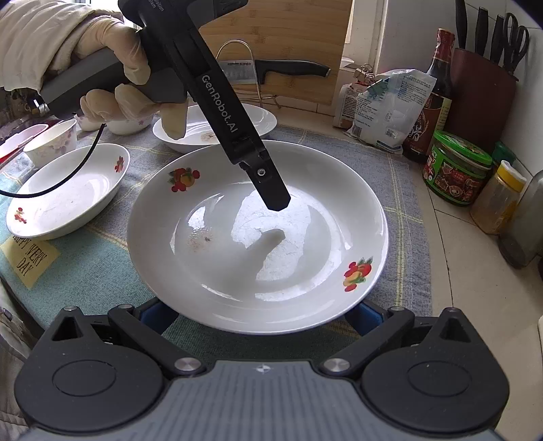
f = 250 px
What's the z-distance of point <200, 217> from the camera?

~18.6 cm

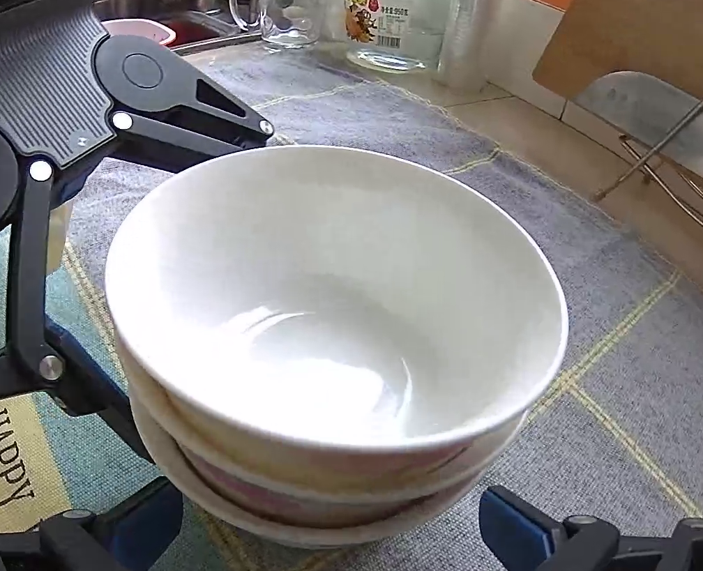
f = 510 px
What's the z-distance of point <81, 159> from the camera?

~15.1 cm

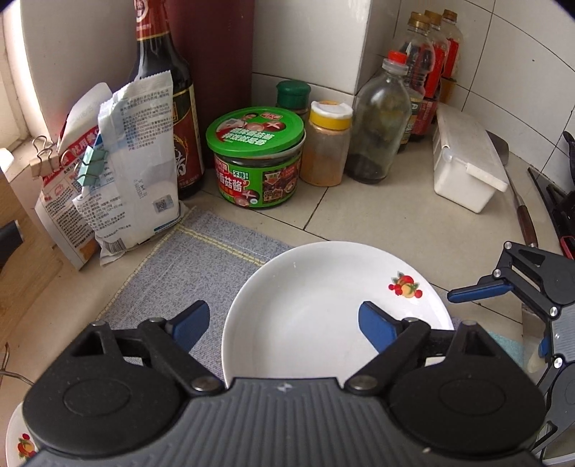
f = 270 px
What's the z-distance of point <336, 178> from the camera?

~32.2 cm

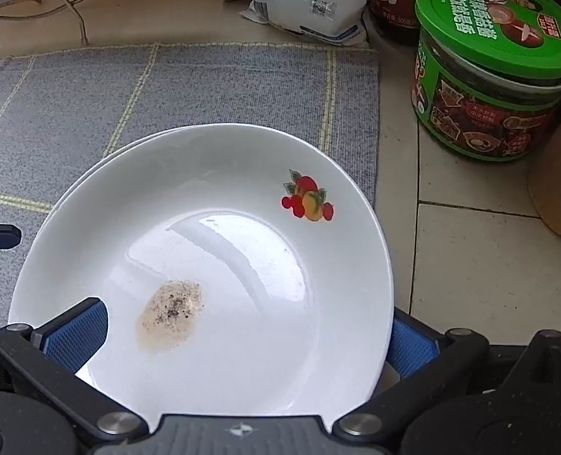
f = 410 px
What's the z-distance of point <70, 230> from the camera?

~18.3 cm

